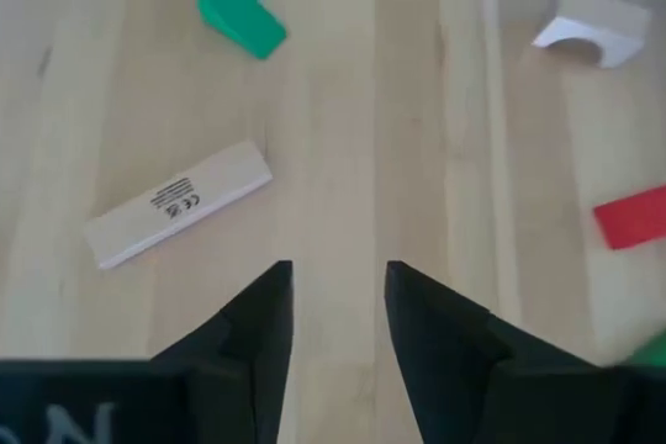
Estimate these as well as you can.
After turning this image a quarter turn clockwise, is the green block at (239, 22) below or above the plain tan wooden block at (121, 233)?

Below.

To protect a centred gripper from the red block at (648, 216), on which side should a bumper pad go, left or right?

Right.

If someone pokes the left side of the plain tan wooden block at (121, 233) from the camera's perspective, does it slide farther or closer with respect to the red block at (648, 216)?

Closer.

Going from the top of the image toward the bottom, which do you get to later: the plain tan wooden block at (121, 233) or the green block at (239, 22)?

The plain tan wooden block.

